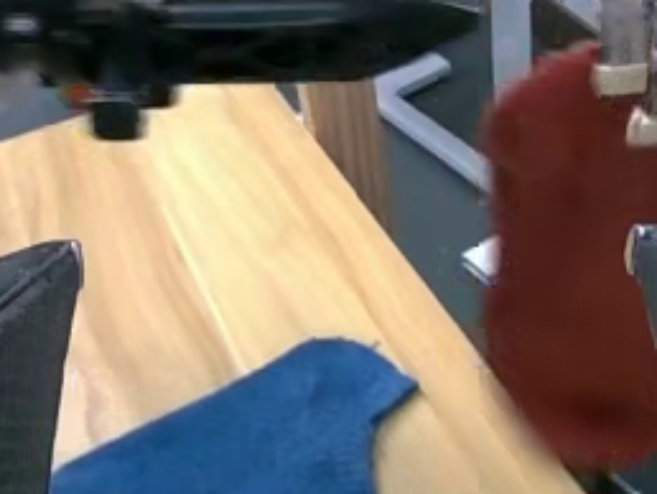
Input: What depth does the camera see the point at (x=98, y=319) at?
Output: 50.9 cm
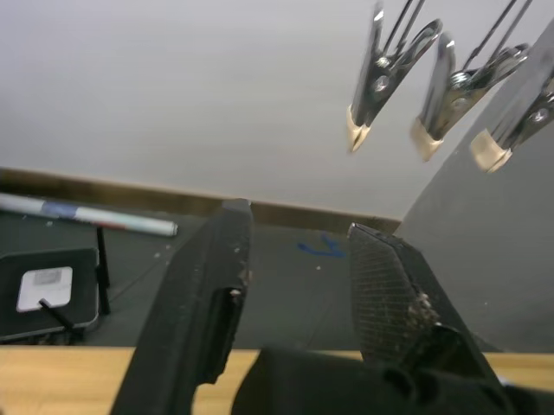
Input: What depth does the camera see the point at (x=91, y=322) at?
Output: 80.0 cm
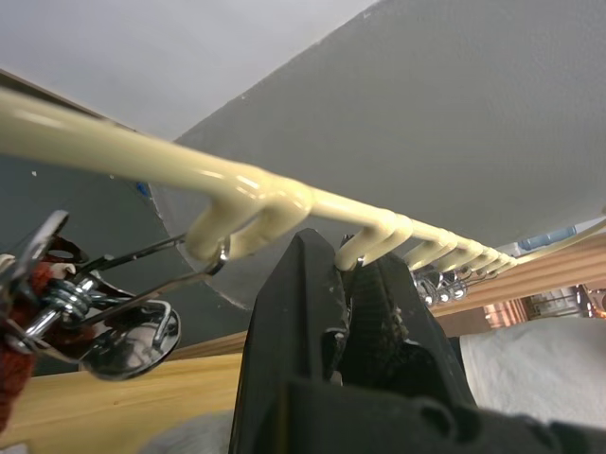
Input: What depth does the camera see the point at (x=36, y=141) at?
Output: 4.6 cm
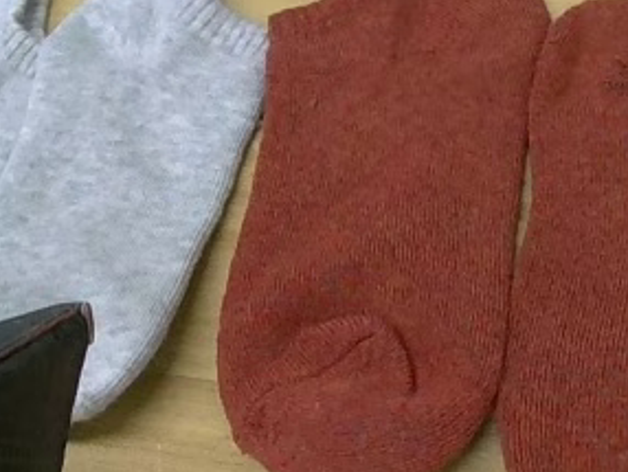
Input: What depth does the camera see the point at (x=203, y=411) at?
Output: 23.7 cm
